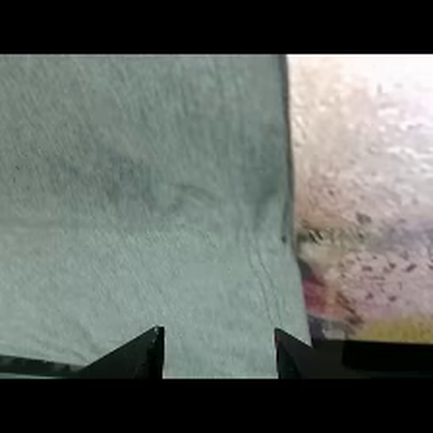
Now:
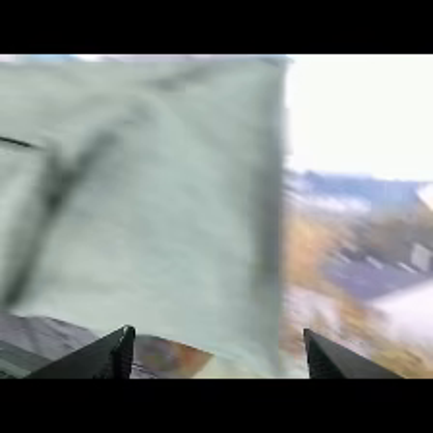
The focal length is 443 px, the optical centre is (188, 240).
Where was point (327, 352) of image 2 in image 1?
on the gripper
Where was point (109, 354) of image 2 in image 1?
on the gripper
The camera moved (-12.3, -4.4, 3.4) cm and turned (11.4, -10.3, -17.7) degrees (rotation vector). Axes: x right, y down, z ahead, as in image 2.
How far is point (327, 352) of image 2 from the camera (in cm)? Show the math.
Same point in image 1: it moves with the camera, so can't triangulate
Depth ≈ 16.1 cm
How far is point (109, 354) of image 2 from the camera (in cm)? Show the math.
Same point in image 1: it moves with the camera, so can't triangulate
Depth ≈ 16.2 cm
